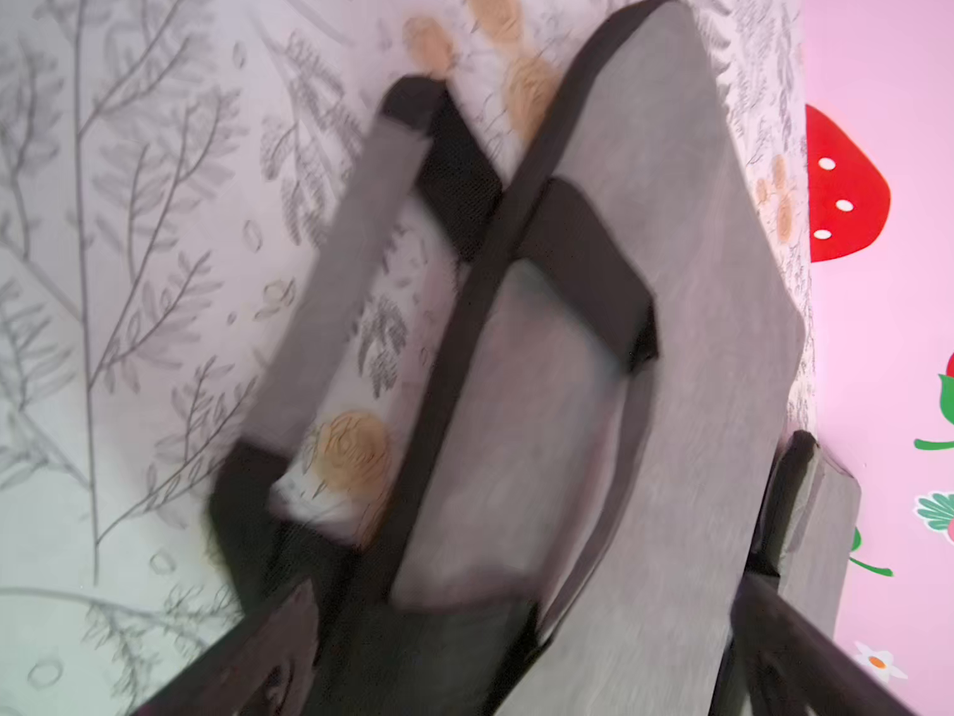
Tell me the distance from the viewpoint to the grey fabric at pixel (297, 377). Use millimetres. 140 millimetres
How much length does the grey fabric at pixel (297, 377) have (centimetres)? 11.3 centimetres
